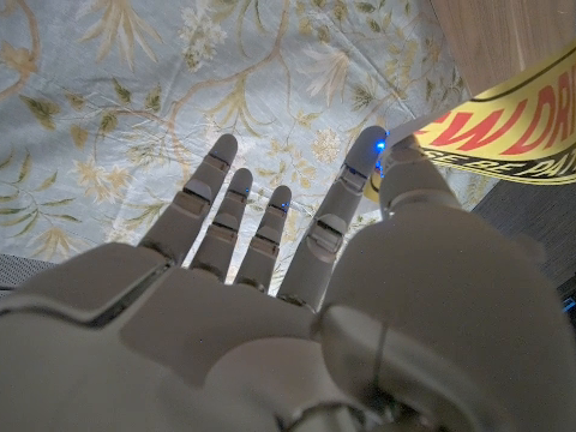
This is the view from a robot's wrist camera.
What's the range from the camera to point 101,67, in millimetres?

approximately 407mm

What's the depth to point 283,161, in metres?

approximately 0.630m

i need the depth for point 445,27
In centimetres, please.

approximately 62.7cm

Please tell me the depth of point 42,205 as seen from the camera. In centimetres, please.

approximately 48.0cm

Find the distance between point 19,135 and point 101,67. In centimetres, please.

approximately 17.4cm

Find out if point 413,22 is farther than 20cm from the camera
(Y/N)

Y

